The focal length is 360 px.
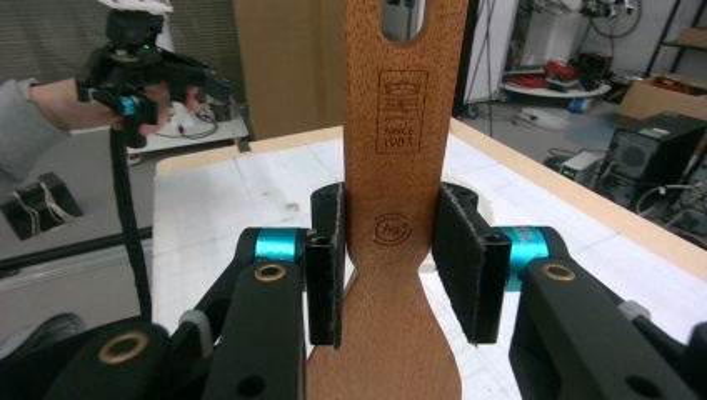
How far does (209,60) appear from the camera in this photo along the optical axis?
2370mm

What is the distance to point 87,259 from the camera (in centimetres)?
128.6

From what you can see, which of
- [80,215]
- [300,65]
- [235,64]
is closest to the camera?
[80,215]

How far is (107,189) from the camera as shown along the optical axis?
172.9 cm

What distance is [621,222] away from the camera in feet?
1.502

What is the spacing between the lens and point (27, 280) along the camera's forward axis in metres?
1.203

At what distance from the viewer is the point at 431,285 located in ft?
1.174

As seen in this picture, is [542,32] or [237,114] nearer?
[237,114]

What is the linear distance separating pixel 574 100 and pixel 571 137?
0.541 m

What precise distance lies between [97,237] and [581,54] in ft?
11.298

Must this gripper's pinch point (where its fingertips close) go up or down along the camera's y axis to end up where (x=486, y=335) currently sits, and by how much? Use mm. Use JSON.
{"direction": "down", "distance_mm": 23}

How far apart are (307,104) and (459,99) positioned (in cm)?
84.4

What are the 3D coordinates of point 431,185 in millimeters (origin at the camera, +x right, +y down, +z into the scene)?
(20, -3, 92)

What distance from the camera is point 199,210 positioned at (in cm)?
47.1

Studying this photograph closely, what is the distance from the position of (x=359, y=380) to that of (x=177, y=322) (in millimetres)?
277

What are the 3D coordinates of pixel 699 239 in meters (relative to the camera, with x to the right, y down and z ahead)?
(1.341, 0.154, 1.396)

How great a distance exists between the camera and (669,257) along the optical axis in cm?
39.4

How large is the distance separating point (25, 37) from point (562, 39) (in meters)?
3.488

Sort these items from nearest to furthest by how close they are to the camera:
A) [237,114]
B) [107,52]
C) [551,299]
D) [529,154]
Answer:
[551,299], [107,52], [529,154], [237,114]

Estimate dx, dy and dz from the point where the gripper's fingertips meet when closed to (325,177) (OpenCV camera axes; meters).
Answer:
(-0.050, -0.039, 0.431)

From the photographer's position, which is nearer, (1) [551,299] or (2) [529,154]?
(1) [551,299]

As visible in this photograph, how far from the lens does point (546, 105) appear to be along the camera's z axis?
270.0 centimetres

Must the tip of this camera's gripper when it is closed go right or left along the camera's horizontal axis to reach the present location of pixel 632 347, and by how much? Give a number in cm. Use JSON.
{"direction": "right", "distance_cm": 2.9}

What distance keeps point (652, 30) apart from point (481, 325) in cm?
360.7

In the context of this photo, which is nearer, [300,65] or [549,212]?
[549,212]

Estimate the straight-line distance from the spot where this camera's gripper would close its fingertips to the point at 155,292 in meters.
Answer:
0.327

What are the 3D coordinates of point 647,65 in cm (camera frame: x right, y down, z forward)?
(223.5, -101.5, 273.0)
